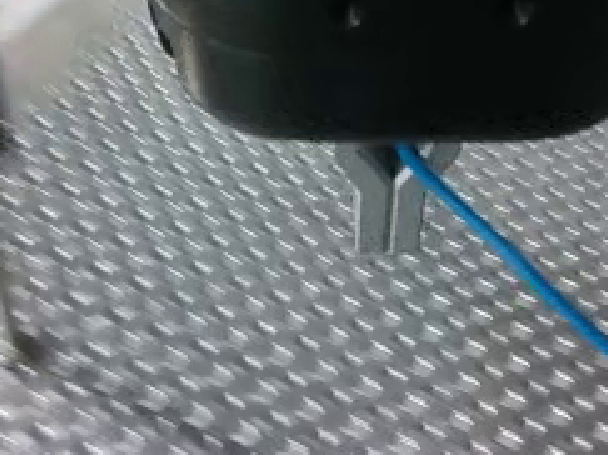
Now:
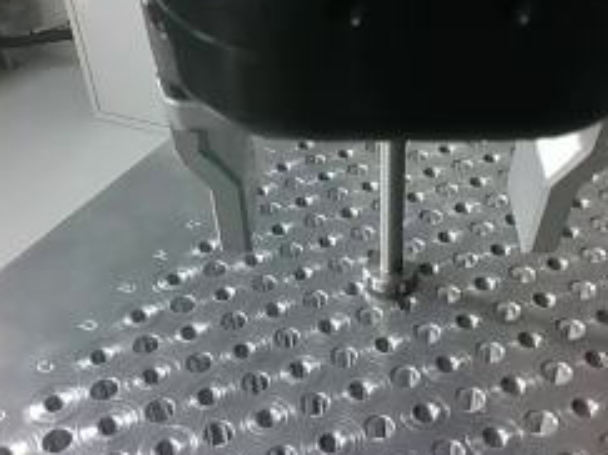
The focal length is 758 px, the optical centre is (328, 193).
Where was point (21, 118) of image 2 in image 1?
out of view
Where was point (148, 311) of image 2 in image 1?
out of view
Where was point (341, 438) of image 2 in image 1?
out of view
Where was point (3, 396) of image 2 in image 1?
out of view
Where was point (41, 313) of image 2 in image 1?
out of view
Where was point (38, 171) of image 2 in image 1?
out of view
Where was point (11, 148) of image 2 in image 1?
out of view
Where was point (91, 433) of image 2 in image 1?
out of view
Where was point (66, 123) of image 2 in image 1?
out of view
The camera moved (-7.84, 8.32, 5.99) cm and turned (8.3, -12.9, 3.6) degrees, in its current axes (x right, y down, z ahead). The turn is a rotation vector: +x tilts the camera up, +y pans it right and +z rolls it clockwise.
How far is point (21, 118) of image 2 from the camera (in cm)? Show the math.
Same point in image 1: out of view, so can't triangulate
Depth by eye ≈ 177.7 cm
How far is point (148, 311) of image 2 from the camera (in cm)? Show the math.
Same point in image 1: out of view, so can't triangulate
Depth by eye ≈ 25.5 cm
